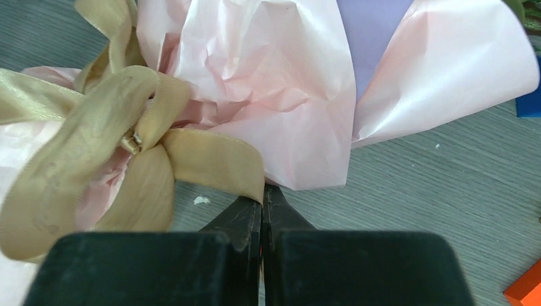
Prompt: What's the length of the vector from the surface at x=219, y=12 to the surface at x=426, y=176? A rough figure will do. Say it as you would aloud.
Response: eighteen centimetres

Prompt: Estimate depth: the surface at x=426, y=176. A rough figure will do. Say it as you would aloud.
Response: twenty-one centimetres

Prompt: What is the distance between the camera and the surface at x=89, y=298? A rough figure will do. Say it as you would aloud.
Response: three centimetres

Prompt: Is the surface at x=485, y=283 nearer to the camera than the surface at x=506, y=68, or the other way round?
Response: the surface at x=506, y=68

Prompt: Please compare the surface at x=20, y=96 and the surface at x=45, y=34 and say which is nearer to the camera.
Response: the surface at x=20, y=96

